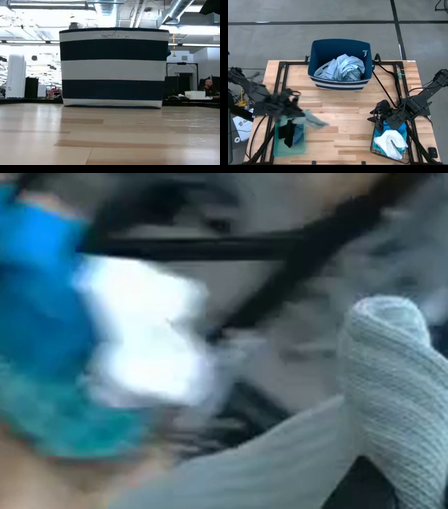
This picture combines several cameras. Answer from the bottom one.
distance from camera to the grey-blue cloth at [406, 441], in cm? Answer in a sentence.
Measured from the camera, the grey-blue cloth at [406, 441] is 9.4cm away.

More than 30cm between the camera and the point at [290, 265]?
Yes.

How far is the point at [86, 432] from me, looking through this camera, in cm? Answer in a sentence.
The estimated depth of the point at [86, 432] from the camera is 59.6cm.

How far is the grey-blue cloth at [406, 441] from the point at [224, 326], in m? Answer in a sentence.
The grey-blue cloth at [406, 441] and the point at [224, 326] sit about 0.679m from each other.

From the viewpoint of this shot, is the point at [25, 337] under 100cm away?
Yes.

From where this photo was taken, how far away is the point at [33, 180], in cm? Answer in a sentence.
The point at [33, 180] is at a depth of 55.7cm.

